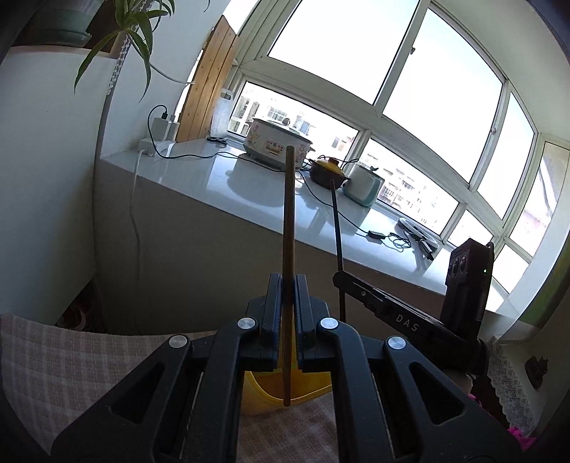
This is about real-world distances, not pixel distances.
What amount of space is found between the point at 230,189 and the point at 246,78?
2.458 ft

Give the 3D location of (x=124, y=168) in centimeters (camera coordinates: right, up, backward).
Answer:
(-29.7, 10.4, -31.6)

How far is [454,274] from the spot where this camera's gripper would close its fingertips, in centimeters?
16.1

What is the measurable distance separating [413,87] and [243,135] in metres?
0.957

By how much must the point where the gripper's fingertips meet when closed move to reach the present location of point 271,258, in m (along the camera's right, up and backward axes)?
(-0.023, -0.025, -0.254)

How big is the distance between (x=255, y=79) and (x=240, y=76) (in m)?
0.073

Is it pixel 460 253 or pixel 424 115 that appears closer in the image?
pixel 460 253

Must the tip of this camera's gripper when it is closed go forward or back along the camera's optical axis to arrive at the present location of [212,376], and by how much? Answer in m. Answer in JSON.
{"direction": "back", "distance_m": 0.083}

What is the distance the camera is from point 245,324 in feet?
0.242

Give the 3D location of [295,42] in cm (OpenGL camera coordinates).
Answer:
(5.1, 87.3, -77.9)

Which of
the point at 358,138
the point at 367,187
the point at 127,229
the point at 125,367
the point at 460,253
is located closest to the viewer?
the point at 460,253

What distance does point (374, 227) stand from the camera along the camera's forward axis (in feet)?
2.214

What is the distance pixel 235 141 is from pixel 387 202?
888 mm

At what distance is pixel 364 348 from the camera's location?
0.064m

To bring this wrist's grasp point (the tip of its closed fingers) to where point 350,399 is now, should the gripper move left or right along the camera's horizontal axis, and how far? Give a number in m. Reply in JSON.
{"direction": "right", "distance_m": 0.017}

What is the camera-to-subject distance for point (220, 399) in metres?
0.041

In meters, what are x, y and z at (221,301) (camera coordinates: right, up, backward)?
(-0.134, -0.159, -0.425)

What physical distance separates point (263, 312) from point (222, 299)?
38.1cm

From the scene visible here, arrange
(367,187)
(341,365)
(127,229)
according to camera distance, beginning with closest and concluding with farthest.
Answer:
(341,365) < (127,229) < (367,187)

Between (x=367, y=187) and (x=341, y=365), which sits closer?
(x=341, y=365)

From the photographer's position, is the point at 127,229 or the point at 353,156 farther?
the point at 353,156

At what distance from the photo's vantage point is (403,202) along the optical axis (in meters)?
1.161

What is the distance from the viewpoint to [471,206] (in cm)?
111.8

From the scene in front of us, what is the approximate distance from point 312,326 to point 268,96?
108.3 cm

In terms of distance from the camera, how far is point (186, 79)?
0.478 metres

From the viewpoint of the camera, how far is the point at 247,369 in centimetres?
6.3

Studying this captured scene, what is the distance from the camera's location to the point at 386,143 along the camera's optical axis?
98.8 centimetres
